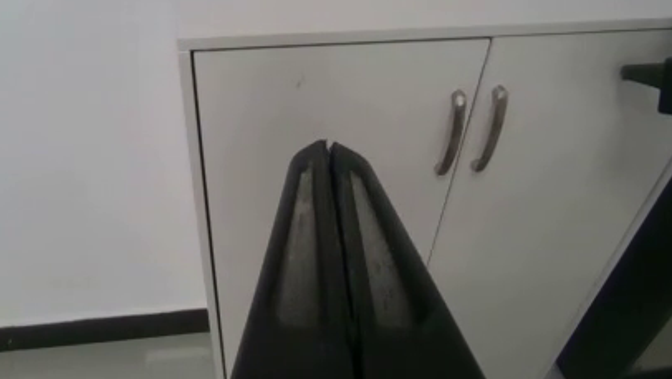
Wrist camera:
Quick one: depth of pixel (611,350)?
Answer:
930 mm
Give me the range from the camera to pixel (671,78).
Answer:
448 mm
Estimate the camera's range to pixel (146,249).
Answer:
890 mm
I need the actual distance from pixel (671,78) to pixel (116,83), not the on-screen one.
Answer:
601 mm
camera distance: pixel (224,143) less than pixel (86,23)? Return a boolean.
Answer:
True
